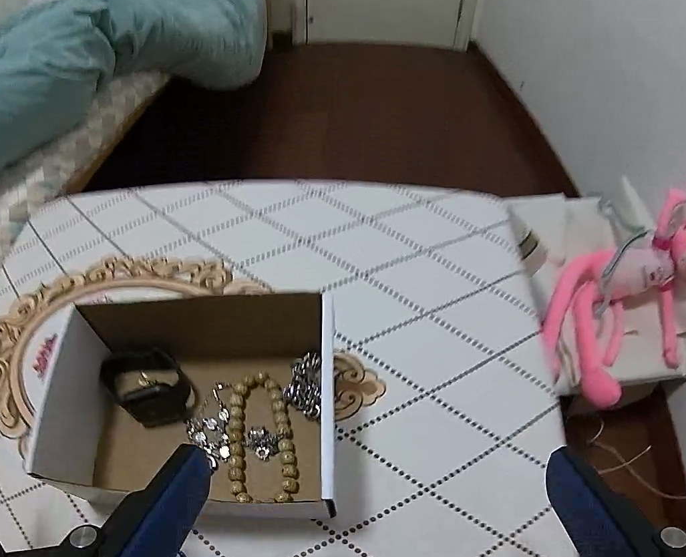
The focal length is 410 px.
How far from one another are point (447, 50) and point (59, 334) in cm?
228.7

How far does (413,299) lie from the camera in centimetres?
32.4

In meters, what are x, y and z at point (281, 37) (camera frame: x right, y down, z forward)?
(-0.351, -1.314, 1.943)

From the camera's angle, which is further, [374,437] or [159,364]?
[159,364]

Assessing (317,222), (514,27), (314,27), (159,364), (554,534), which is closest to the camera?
(554,534)

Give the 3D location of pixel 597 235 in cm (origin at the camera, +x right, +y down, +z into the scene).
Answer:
(51.0, -10.2, 72.0)

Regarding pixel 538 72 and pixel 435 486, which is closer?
pixel 435 486

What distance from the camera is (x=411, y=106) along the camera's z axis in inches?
57.38

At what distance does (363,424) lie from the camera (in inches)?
10.16

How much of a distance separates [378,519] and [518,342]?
0.562 feet

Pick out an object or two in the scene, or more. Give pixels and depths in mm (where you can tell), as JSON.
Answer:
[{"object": "wooden bead bracelet", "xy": [260, 433]}, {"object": "black watch", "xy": [147, 388], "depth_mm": 235}, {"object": "pink plush toy", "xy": [640, 286], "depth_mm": 591}, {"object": "open cardboard box", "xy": [65, 399], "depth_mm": 212}]

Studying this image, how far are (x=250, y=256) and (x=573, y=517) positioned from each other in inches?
12.54

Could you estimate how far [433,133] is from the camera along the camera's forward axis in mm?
1330

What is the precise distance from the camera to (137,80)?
27.83 inches

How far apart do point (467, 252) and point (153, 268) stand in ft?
0.929

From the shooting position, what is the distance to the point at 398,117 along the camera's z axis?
4.569ft

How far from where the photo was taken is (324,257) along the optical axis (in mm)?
351

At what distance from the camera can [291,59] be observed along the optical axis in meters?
1.795
